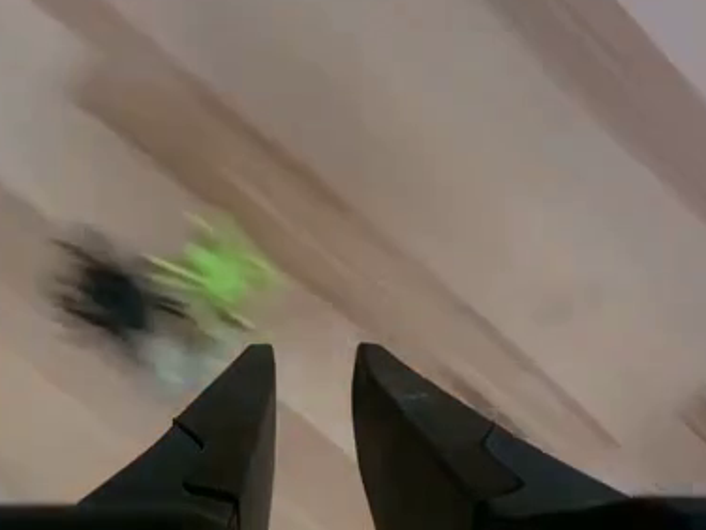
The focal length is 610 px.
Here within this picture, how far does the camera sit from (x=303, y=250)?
0.530 feet

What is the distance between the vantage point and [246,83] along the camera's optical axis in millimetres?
145

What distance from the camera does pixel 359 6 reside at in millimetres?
140

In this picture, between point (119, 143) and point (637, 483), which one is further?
point (637, 483)

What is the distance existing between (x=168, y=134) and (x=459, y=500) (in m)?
0.115

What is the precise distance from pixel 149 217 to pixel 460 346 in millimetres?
92

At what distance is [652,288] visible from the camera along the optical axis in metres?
0.170

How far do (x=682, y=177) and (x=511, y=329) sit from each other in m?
0.055

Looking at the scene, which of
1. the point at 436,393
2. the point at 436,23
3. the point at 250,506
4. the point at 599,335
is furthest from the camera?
the point at 599,335

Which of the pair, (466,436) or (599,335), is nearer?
(466,436)

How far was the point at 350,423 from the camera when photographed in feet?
0.598

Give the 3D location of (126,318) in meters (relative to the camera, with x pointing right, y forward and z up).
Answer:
(-0.064, 0.166, -0.015)

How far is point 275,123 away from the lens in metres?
0.149

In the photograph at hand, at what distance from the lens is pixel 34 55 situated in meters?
0.139

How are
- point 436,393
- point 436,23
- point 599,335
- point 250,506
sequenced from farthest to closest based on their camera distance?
point 599,335
point 436,23
point 436,393
point 250,506

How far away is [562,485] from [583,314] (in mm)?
114

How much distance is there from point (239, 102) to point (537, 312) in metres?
0.096

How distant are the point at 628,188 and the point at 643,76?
0.026 metres

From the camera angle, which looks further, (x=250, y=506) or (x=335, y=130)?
(x=335, y=130)

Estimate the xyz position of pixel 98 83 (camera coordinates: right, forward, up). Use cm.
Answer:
(-6.2, 14.3, 4.4)

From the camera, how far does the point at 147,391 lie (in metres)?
0.175

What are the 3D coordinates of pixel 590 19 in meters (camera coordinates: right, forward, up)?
(0.052, 0.145, 0.054)

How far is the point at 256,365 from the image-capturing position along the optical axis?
0.311 feet
